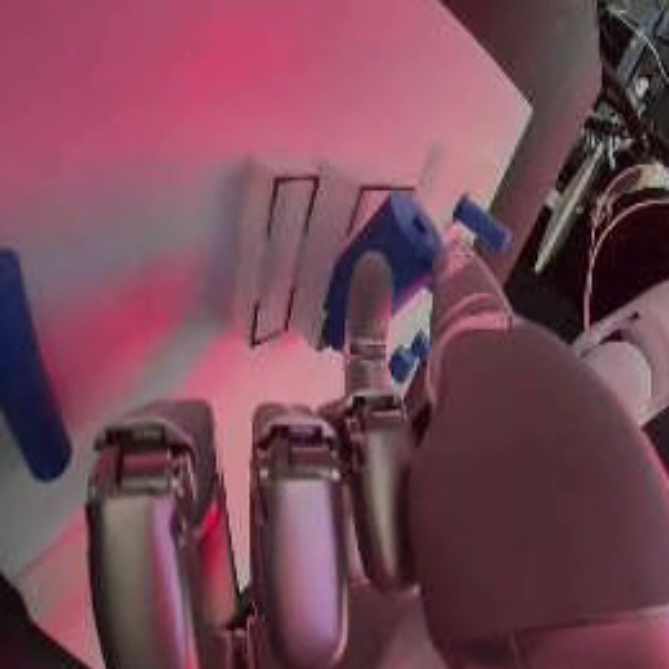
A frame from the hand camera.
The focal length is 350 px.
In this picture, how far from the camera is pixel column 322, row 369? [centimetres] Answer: 21.5cm
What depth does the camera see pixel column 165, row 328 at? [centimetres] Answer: 11.1cm
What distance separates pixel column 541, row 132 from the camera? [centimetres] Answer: 31.3cm
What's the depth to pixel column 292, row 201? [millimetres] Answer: 109mm
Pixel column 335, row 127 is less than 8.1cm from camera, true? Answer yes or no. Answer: no
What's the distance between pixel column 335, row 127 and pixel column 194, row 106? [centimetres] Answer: 5.5cm
